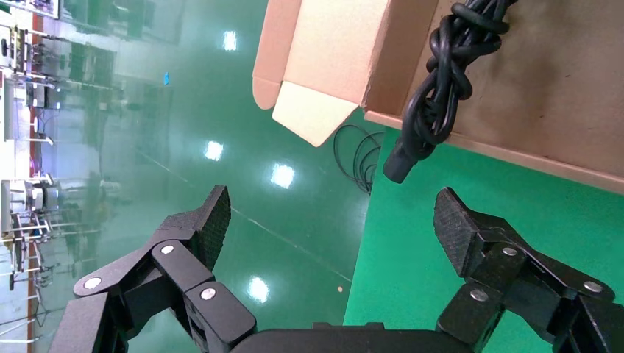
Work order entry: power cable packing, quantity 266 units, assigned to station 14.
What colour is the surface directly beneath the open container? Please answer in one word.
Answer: Green
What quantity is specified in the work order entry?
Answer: The specified quantity is 266 units.
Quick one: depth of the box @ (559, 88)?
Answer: Its depth is about 0.189 m.
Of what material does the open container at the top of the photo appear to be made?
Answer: Brown cardboard
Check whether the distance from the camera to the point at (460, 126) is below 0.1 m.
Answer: nope
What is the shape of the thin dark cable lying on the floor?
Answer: The cable lies in loose, rounded coils.
